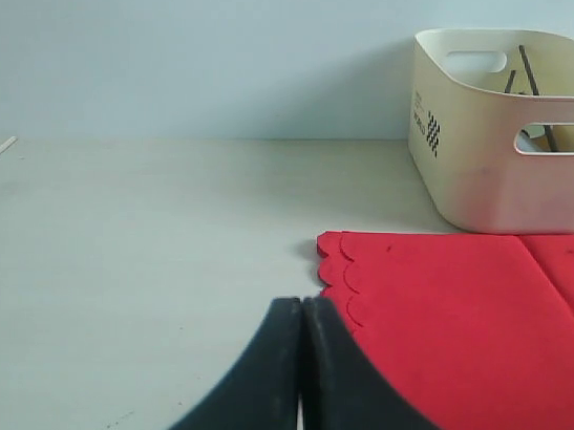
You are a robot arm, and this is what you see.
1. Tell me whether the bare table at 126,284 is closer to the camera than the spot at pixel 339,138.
yes
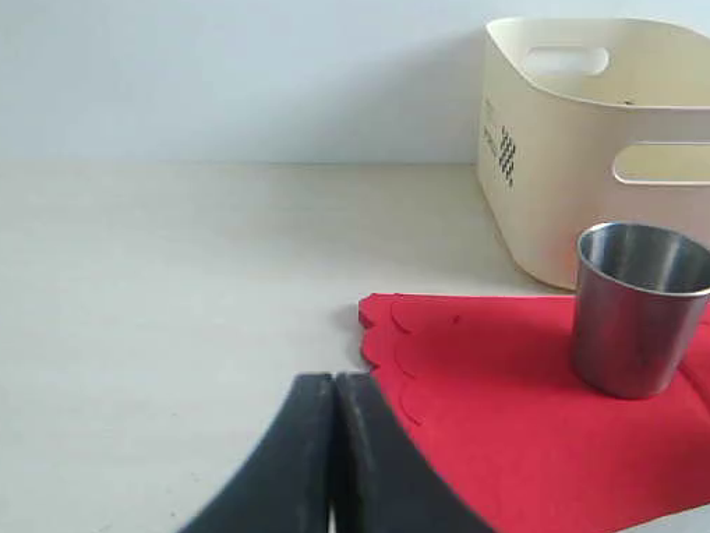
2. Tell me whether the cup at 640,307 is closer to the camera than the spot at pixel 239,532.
no
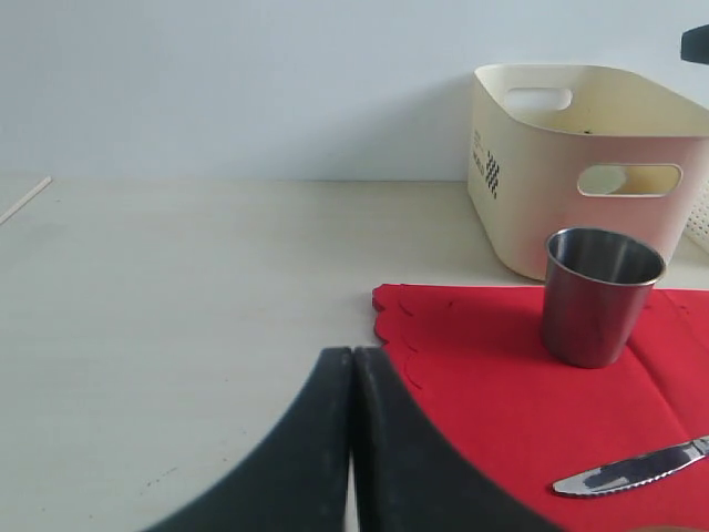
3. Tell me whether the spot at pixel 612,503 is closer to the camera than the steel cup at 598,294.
yes
